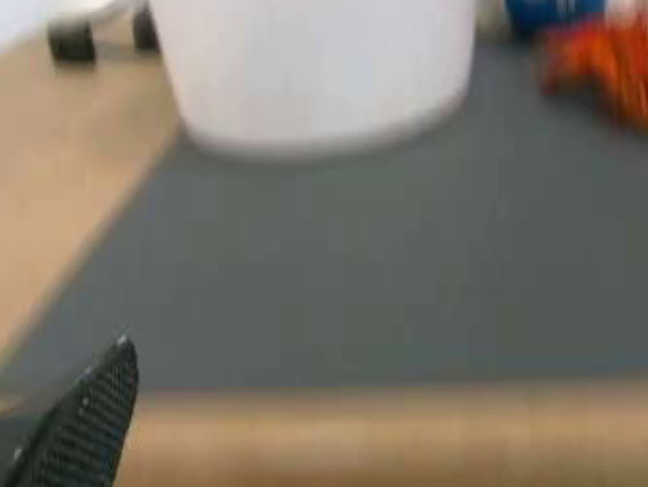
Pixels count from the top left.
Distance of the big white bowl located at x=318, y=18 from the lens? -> Roughly 29.4 cm from the viewpoint.
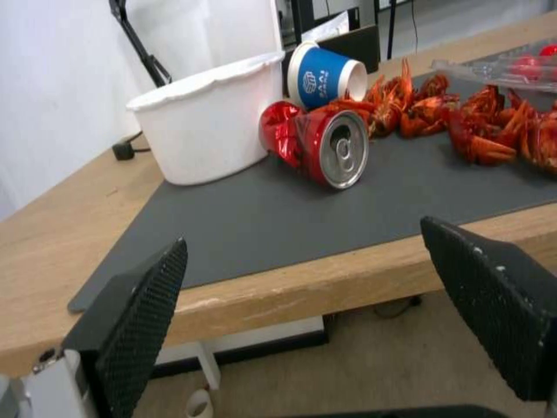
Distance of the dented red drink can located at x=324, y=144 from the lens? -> Roughly 24.4 cm from the viewpoint.
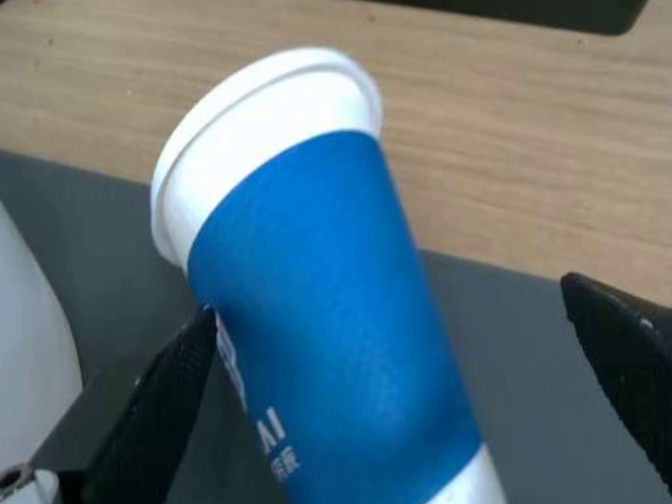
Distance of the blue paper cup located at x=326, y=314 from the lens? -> Roughly 11.4 cm from the viewpoint.
